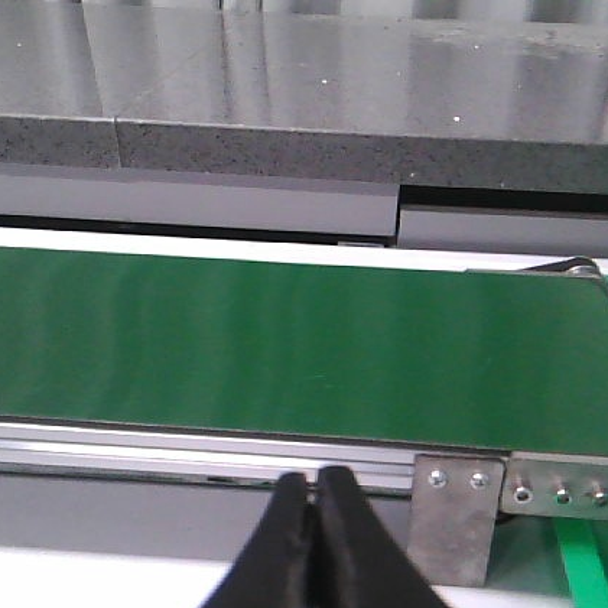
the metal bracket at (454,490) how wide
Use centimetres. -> ~3.3 cm
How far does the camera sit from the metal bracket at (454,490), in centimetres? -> ~27.5 cm
